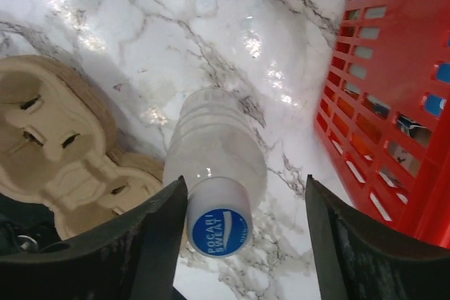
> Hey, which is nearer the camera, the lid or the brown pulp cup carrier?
The lid
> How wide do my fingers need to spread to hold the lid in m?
0.027 m
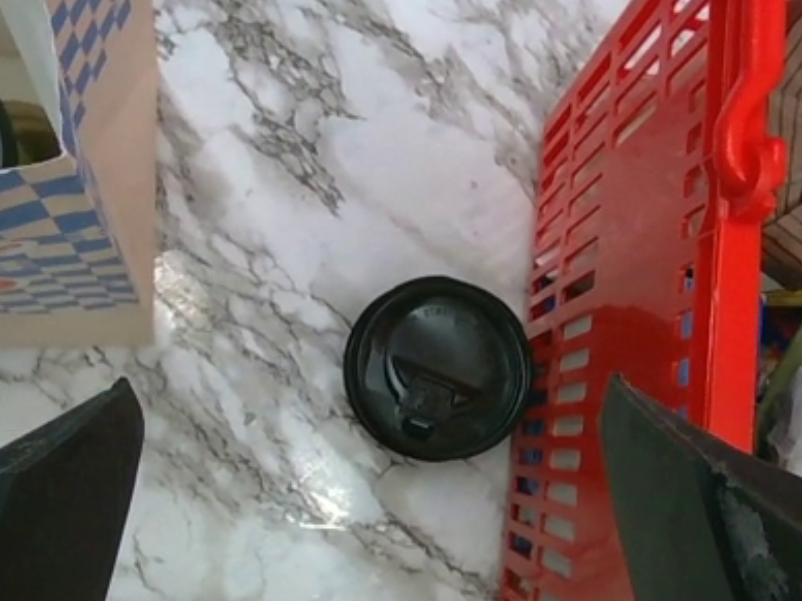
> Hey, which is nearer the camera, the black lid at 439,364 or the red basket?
The red basket
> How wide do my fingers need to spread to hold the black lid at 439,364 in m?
0.094 m
